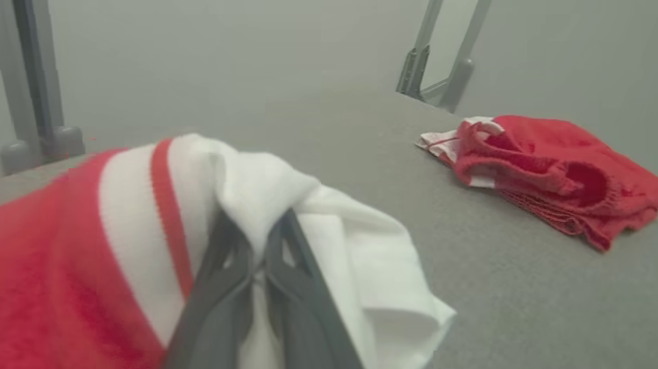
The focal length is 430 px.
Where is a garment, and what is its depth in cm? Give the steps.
Position in the image: (532, 158)
Edges: (460, 124), (652, 220)
Size in pixels = sqrt((652 - 460)^2 + (220 - 124)^2) = 215 px
True size: about 17.4 cm
Depth = focal length * true size / size in pixels = 430 * 17.4 / 215 = 34.8 cm
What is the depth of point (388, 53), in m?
1.120
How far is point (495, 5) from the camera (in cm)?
100.2
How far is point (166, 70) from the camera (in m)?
0.699
